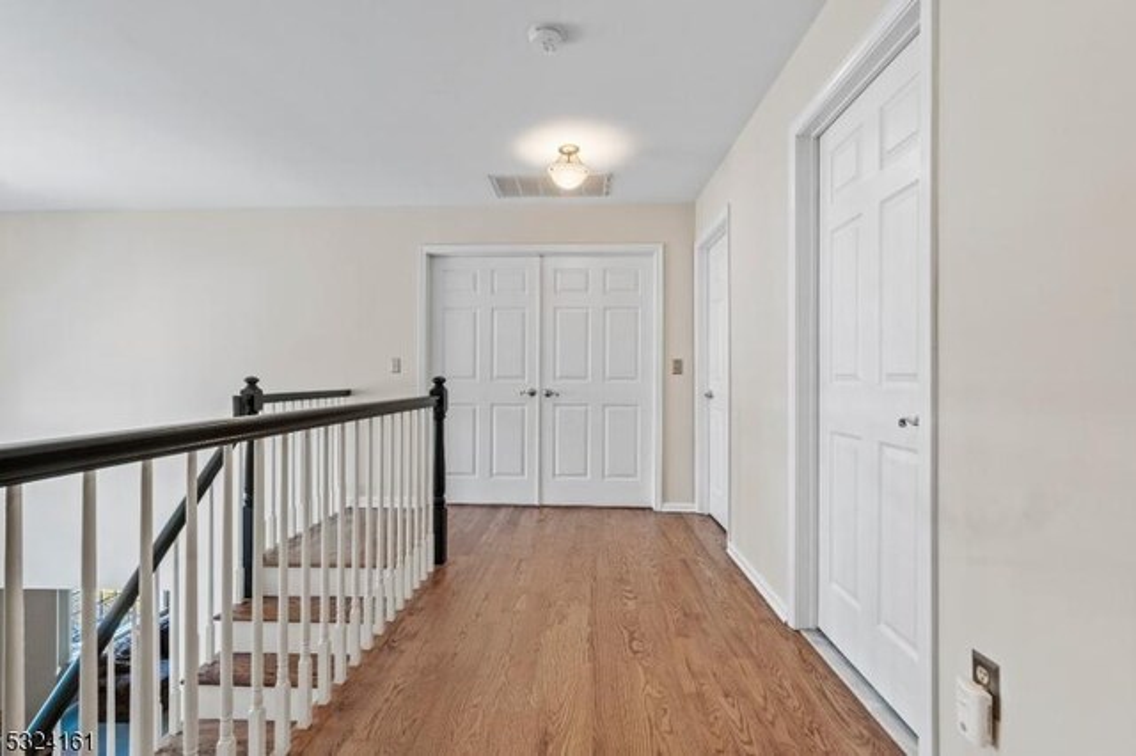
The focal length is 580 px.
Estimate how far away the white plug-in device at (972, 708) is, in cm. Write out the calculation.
Edge pixels: (974, 681), (974, 746)
Actual span ≈ 13.4 cm
Span in the image = 746 - 681 = 65 px
Distance from the camera = focal length * actual span / span in the image = 580 * 13.4 / 65 = 119.6 cm
